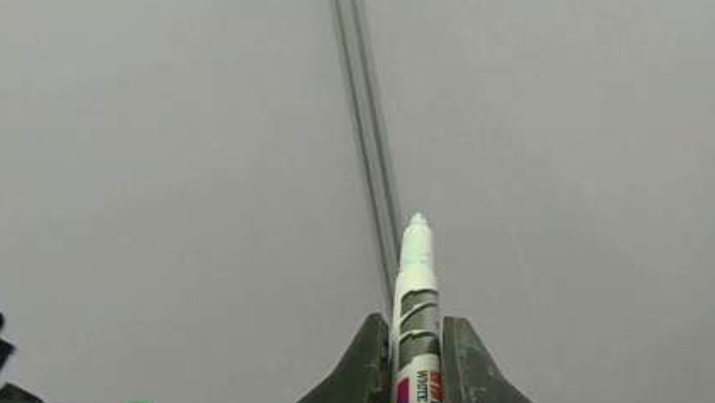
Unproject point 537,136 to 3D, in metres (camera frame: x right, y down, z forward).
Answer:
(0.193, -0.069, 0.779)

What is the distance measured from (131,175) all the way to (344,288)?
304 mm

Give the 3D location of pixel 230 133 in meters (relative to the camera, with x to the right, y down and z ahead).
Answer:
(-0.140, -0.075, 0.852)

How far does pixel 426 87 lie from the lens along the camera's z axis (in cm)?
88.5

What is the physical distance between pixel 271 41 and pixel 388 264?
319 mm

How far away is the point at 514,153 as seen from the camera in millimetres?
805

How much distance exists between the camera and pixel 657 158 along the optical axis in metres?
0.68

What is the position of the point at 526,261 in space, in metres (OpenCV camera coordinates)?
(0.194, 0.068, 0.825)

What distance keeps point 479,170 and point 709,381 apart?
337mm

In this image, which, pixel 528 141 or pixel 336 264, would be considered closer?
pixel 528 141

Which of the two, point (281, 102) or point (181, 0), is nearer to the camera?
point (181, 0)

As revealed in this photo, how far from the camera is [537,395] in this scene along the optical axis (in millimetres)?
856

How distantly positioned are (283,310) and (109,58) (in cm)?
33.8

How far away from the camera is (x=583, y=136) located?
735 millimetres

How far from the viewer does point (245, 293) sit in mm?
858

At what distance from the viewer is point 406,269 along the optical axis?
167mm

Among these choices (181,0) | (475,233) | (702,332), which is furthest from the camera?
(475,233)

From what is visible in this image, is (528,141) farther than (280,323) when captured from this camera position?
No

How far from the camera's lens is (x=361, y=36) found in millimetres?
943

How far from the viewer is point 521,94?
783 mm

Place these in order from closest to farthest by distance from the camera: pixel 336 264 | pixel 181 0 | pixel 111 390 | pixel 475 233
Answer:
pixel 111 390 < pixel 181 0 < pixel 475 233 < pixel 336 264

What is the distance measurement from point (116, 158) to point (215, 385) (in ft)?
0.88

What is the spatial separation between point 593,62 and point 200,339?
508mm
